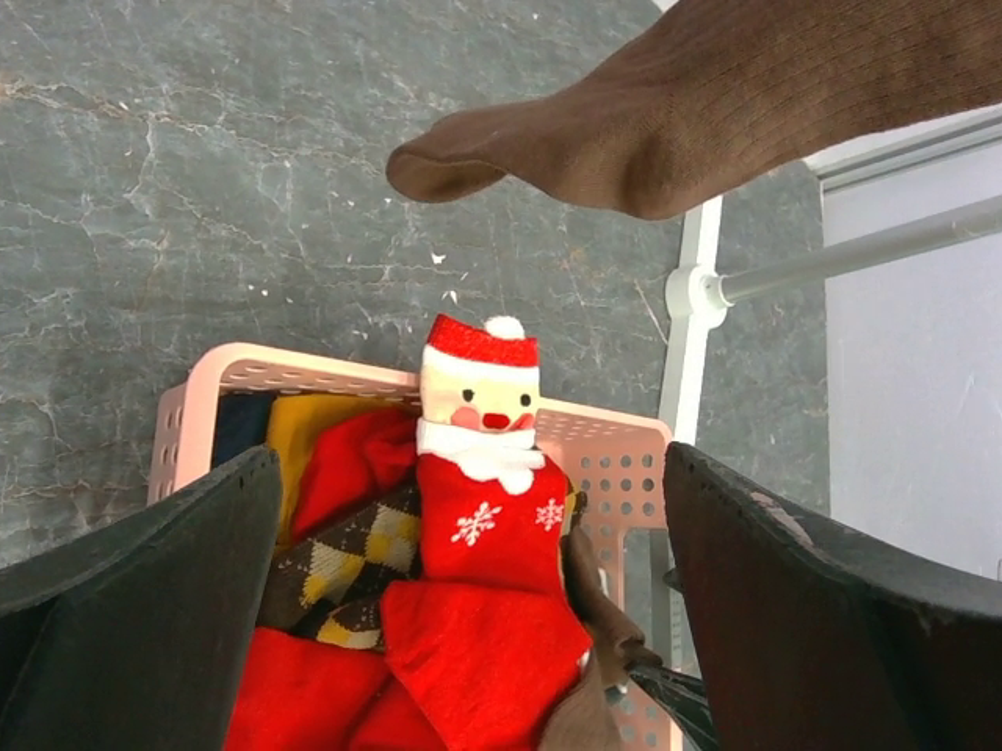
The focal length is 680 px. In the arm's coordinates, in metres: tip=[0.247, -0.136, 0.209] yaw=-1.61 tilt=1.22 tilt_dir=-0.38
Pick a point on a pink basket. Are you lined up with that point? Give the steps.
Pink basket: at (608, 445)
Where the gripper would land, going straight down: (166, 490)
Error right in the image ≈ 0.260 m
Error up in the image ≈ 0.034 m
Image right, in the arm's axes = (cos(yaw), sin(yaw)) = (cos(-1.61), sin(-1.61)) = (-0.039, -0.999)
Image up, in the arm's axes = (-sin(yaw), cos(yaw)) = (0.999, -0.039)
Move = error right × image right + error up × image up = 0.260 × (-0.039, -0.999) + 0.034 × (0.999, -0.039) = (0.024, -0.261) m
Target = tip + move = (0.247, -0.136) + (0.024, -0.261) = (0.271, -0.397) m
Distance to move = √(0.024² + (-0.261)²) = 0.262 m
Lined up (within 0.02 m)? 0.262 ≥ 0.02, so no
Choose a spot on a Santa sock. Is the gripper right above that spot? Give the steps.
Santa sock: at (489, 645)
Where the gripper would land, going straight down: (166, 490)
Error right in the image ≈ 0.099 m
Error up in the image ≈ -0.062 m
Image right, in the arm's axes = (cos(yaw), sin(yaw)) = (cos(-1.61), sin(-1.61)) = (-0.039, -0.999)
Image up, in the arm's axes = (-sin(yaw), cos(yaw)) = (0.999, -0.039)
Move = error right × image right + error up × image up = 0.099 × (-0.039, -0.999) + (-0.062) × (0.999, -0.039) = (-0.066, -0.096) m
Target = tip + move = (0.247, -0.136) + (-0.066, -0.096) = (0.181, -0.232) m
Distance to move = √((-0.066)² + (-0.096)²) = 0.116 m
Lined up (within 0.02 m)? 0.116 ≥ 0.02, so no
